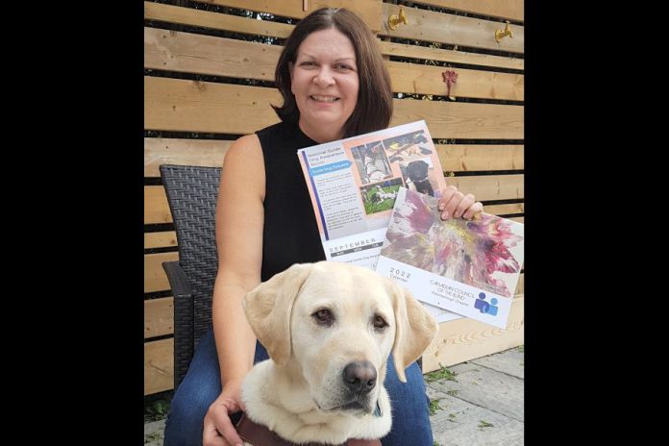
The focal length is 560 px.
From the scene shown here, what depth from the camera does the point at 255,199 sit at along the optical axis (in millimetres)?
1741

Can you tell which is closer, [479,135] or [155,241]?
[155,241]

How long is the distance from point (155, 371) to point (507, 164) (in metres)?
3.23

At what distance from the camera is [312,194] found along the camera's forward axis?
58.4 inches

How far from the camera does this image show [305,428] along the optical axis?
1.27 metres

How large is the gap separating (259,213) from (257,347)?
402 mm

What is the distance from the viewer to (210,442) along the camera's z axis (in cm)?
134

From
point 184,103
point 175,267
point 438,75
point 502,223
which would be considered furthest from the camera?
point 438,75

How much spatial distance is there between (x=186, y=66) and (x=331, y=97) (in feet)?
5.00

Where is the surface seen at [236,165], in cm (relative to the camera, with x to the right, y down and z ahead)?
(-31, -18, 180)

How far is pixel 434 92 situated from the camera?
412 centimetres

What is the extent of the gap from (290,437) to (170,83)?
2183 millimetres

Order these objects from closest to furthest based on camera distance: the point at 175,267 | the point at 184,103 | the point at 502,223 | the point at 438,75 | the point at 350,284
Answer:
the point at 350,284, the point at 502,223, the point at 175,267, the point at 184,103, the point at 438,75

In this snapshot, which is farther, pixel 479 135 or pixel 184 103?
pixel 479 135

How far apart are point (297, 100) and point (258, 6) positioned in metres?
1.67

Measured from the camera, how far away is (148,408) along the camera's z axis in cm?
317

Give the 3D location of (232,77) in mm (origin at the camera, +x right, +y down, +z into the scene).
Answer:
(-566, -805, 3107)

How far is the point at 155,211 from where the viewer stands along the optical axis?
3.01m

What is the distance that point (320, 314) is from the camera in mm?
1155

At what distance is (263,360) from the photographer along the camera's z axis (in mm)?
1480

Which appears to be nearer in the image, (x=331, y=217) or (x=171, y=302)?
(x=331, y=217)

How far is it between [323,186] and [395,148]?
234mm

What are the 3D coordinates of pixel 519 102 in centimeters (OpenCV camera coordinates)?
(160, -104, 485)
